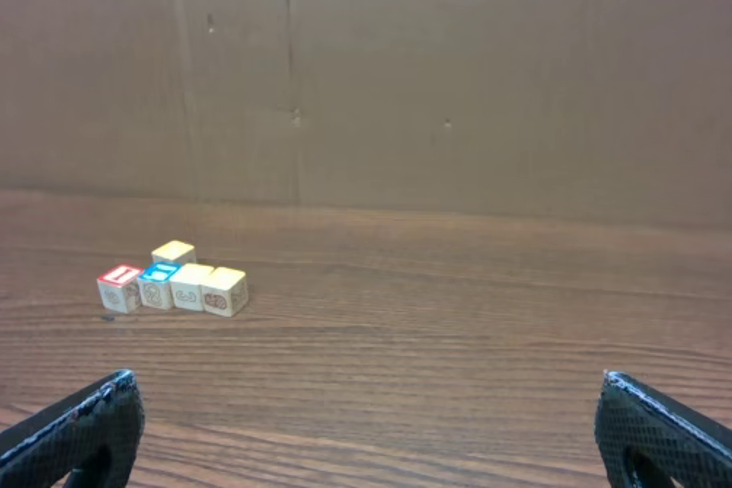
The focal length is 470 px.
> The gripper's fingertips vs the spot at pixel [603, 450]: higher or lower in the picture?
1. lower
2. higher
2
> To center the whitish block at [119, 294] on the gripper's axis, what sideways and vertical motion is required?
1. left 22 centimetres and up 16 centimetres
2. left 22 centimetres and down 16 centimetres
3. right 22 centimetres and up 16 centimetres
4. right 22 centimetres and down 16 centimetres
2
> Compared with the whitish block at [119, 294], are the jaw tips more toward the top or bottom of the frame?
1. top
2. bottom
2
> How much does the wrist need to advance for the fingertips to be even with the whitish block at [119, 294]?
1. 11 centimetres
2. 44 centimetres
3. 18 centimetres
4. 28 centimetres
4
